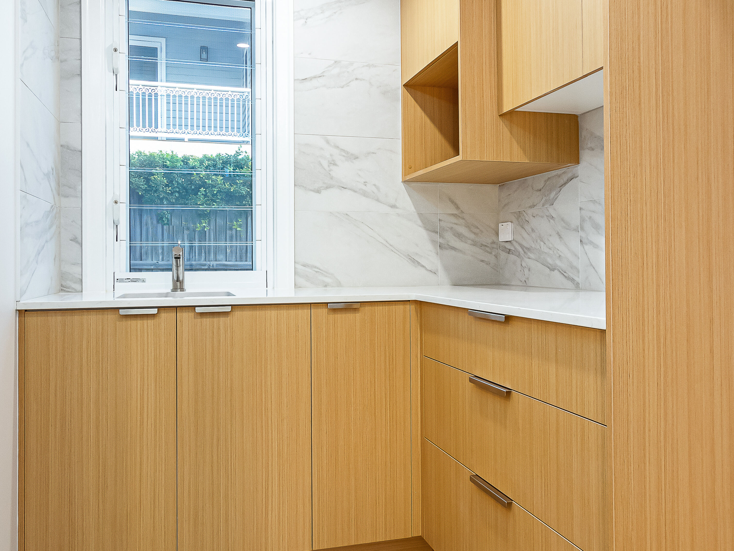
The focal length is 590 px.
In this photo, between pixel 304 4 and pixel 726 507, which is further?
pixel 304 4

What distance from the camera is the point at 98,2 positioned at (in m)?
2.39

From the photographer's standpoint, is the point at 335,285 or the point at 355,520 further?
the point at 335,285

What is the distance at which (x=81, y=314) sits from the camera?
1.87 m

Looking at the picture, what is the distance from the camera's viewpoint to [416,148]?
260 cm

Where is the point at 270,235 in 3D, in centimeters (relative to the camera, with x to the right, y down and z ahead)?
(-42, -17, 256)

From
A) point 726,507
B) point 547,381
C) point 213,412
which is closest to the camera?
point 726,507

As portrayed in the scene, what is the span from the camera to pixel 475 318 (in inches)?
65.2

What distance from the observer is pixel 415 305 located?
2.10 metres

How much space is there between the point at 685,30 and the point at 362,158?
5.29ft

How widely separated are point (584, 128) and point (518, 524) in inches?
53.9

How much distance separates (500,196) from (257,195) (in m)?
1.11

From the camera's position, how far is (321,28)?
2.56 m

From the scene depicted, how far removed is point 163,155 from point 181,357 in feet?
3.25

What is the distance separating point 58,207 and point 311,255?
994 millimetres

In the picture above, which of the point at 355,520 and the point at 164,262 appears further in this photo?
the point at 164,262

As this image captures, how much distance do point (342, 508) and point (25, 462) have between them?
1.00m

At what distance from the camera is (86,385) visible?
1869 mm

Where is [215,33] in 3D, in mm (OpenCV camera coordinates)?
(-649, -1042, 2558)

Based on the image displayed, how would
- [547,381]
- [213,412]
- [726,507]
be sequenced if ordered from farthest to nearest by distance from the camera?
[213,412] → [547,381] → [726,507]

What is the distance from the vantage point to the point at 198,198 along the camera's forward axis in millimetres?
2524

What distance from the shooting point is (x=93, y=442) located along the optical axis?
1874 millimetres

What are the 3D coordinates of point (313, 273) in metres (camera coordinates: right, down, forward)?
(-0.23, -0.01, 2.55)
